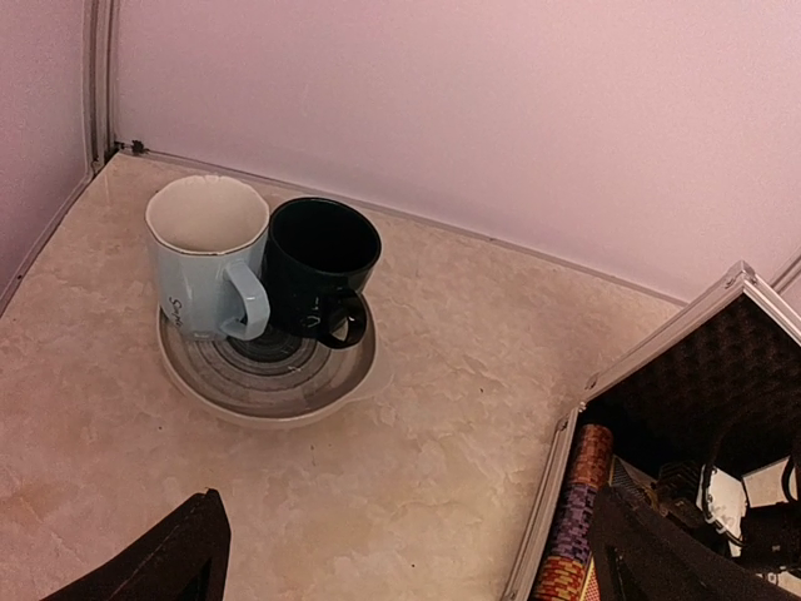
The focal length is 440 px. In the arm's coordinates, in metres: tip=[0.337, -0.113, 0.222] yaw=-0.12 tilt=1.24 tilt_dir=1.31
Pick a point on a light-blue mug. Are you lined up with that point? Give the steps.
Light-blue mug: at (207, 222)
Where the gripper would land if lowered vertically: (289, 592)
Offset right in the picture ≈ -0.104 m
Offset up in the picture ≈ 0.219 m
Picture right, in the arm's axes = (cos(yaw), sin(yaw)) = (cos(-0.12), sin(-0.12)) = (0.993, -0.120)
Picture up, in the arm's axes = (-sin(yaw), cos(yaw)) = (0.120, 0.993)
Move = offset right × picture right + offset up × picture up = -0.104 × (0.993, -0.120) + 0.219 × (0.120, 0.993) = (-0.077, 0.230) m
Target = tip + move = (0.337, -0.113) + (-0.077, 0.230) = (0.260, 0.117) m
Distance to move = √((-0.077)² + 0.230²) = 0.243 m
Lined up (within 0.02 m)? 0.243 ≥ 0.02, so no
